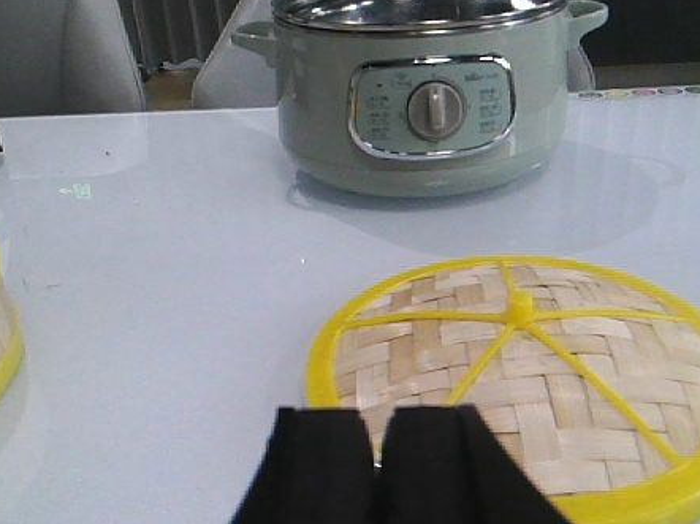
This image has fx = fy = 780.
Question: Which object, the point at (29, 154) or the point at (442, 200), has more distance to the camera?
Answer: The point at (29, 154).

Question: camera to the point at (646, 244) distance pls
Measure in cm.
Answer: Around 53.8 centimetres.

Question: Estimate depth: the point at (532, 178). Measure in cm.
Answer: Around 65.1 centimetres.

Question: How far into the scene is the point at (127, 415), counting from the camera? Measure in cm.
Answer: Around 40.8 centimetres.

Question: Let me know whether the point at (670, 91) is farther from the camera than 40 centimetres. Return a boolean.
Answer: True

